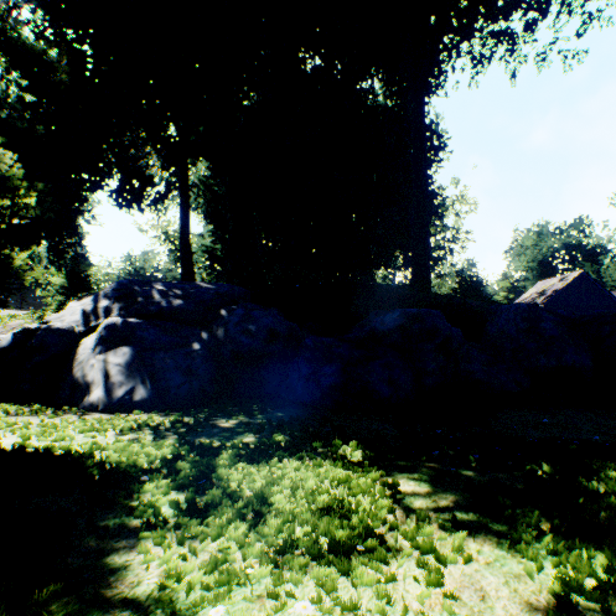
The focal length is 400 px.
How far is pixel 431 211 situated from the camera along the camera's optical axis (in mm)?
42639

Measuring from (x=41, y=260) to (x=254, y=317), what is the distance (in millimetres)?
50316

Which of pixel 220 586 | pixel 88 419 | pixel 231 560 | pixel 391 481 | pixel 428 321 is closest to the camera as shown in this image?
pixel 220 586

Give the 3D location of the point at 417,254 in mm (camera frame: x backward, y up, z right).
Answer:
(-14588, 1938, 4087)

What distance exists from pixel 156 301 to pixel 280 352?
12.3ft

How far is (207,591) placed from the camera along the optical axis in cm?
208

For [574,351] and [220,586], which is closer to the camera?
[220,586]

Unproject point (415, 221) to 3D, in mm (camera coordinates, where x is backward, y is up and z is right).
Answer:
(-14823, 3203, 4082)

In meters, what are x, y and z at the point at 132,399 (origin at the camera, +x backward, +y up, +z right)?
(-7.69, -1.76, -3.28)

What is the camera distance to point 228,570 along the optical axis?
7.40 feet

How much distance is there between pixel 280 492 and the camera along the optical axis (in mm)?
3356

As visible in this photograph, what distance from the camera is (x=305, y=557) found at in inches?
94.5

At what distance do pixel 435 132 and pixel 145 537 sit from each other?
36.9m

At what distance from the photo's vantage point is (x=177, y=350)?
8.99 metres

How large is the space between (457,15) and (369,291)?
651 inches

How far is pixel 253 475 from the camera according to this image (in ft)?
12.4

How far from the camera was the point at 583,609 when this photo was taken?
1.79m

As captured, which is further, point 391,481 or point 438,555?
point 391,481

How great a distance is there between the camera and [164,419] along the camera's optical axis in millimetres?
6497

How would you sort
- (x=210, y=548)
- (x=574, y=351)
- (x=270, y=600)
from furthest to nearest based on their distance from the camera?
(x=574, y=351), (x=210, y=548), (x=270, y=600)

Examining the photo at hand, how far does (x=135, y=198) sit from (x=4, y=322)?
18294mm

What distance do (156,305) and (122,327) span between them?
1360 millimetres

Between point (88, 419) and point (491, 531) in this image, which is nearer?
point (491, 531)
